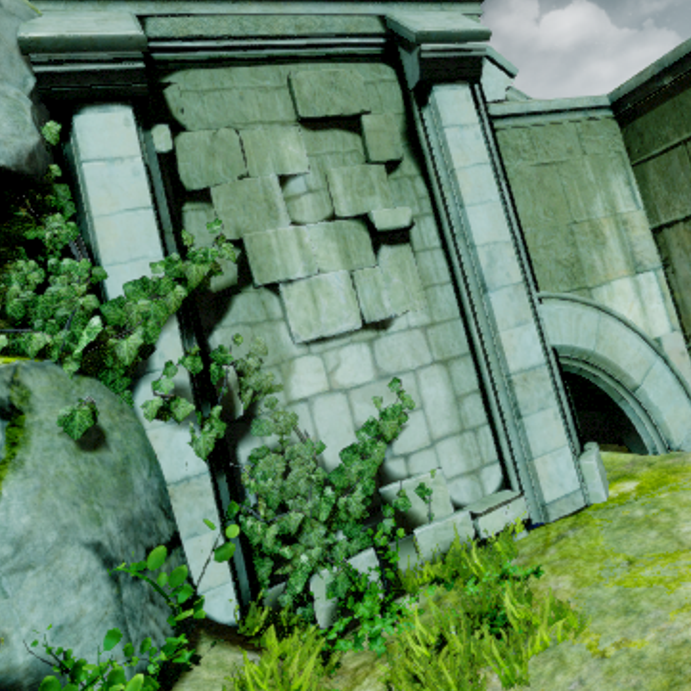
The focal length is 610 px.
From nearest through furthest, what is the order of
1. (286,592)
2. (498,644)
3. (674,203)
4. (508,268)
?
(498,644) → (286,592) → (508,268) → (674,203)

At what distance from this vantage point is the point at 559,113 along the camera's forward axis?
7576 millimetres

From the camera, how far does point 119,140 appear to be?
5.50 m

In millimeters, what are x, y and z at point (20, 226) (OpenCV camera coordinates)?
(-2462, -963, 5075)

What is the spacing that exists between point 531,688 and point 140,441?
132 inches

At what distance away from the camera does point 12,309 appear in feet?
16.1

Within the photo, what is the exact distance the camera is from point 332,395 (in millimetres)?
6255

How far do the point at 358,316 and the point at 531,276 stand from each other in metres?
2.31

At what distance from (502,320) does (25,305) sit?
4248mm

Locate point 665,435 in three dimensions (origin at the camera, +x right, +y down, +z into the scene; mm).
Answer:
(4084, 1132, 7525)

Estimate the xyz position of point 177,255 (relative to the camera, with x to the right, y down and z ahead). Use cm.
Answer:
(-142, -82, 550)

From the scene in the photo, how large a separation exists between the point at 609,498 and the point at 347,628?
3.09 m

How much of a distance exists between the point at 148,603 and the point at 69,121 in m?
3.89

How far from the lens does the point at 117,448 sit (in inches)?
198

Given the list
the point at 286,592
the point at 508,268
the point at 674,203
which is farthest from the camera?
the point at 674,203

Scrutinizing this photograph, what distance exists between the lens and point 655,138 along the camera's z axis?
735cm

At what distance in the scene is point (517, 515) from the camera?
630 centimetres

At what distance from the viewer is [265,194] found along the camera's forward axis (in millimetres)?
6140

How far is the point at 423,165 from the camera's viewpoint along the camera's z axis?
6.61 meters

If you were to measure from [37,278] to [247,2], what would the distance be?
3.37m

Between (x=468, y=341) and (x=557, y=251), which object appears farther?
(x=557, y=251)

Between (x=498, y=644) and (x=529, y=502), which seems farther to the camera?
(x=529, y=502)

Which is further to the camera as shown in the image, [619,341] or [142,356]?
[619,341]
